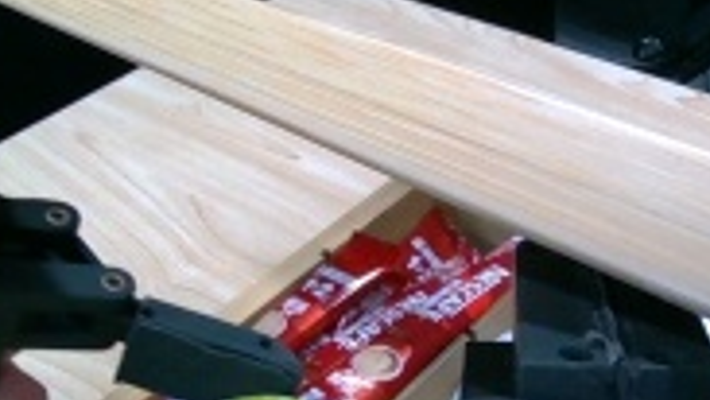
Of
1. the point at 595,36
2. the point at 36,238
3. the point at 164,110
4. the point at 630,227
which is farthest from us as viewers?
the point at 595,36

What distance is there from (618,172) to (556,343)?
18 mm

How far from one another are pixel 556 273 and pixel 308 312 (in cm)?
19.3

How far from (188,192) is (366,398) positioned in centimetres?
26.9

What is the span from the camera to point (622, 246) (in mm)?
76

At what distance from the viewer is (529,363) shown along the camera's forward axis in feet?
0.26

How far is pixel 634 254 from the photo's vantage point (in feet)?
0.25

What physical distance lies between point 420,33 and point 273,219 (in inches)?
7.80

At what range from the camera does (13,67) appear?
3.968 feet

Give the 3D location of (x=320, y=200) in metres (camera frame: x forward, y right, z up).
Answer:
(0.465, -0.016, -0.001)

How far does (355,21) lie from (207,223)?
217 millimetres

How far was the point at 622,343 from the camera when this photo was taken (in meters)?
0.08

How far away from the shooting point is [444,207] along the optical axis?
34.8 cm

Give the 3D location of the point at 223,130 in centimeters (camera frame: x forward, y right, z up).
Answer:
(53.8, -7.6, 4.1)

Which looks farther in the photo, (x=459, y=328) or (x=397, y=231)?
(x=397, y=231)

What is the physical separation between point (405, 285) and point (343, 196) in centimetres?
16.1

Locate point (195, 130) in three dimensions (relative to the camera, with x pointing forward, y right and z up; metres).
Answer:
(0.543, -0.093, 0.041)

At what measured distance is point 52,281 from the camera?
0.20 meters

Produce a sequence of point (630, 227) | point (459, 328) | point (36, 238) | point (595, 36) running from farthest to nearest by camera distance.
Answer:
point (595, 36) > point (459, 328) > point (36, 238) > point (630, 227)

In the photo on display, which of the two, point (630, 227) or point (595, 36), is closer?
point (630, 227)

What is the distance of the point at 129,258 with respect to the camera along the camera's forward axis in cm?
46.0

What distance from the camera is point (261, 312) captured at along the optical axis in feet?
0.98

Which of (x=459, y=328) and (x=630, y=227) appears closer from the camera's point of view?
(x=630, y=227)
